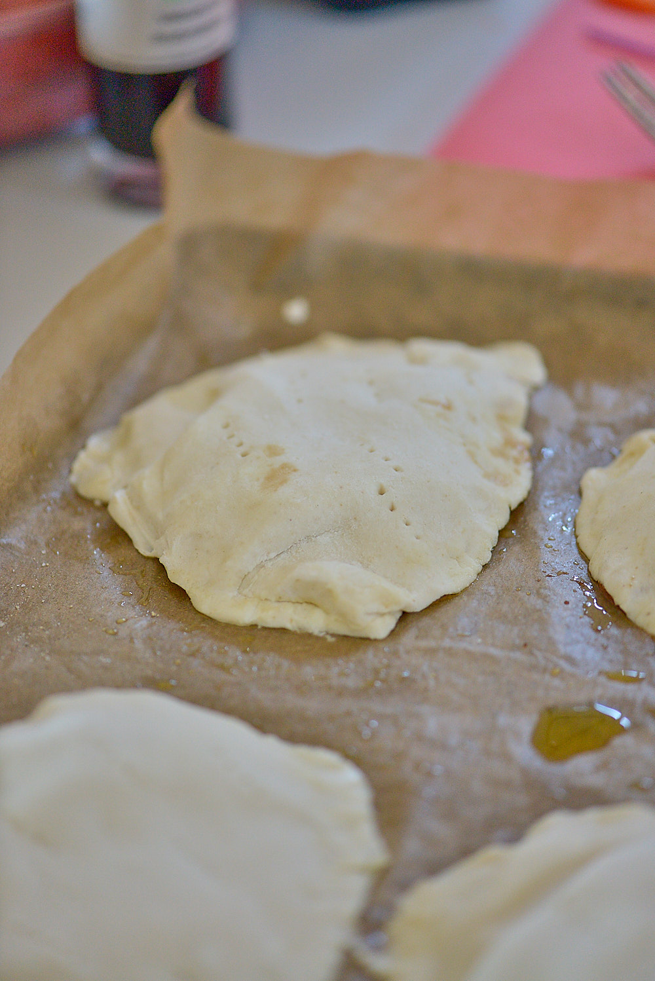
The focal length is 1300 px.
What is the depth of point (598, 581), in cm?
42.3
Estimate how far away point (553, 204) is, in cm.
52.0
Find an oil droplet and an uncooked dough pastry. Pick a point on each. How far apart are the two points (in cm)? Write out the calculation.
Oil droplet: at (576, 730), depth ≈ 38.3 cm
Uncooked dough pastry: at (323, 480), depth ≈ 43.3 cm
Offset across the image ≈ 10.5 cm
Depth offset = 43.3 - 38.3 = 5.0 cm
Distance = √(offset across the image² + depth offset²) = √(10.5² + 5.0²) = 11.6 cm
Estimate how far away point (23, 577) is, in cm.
42.8
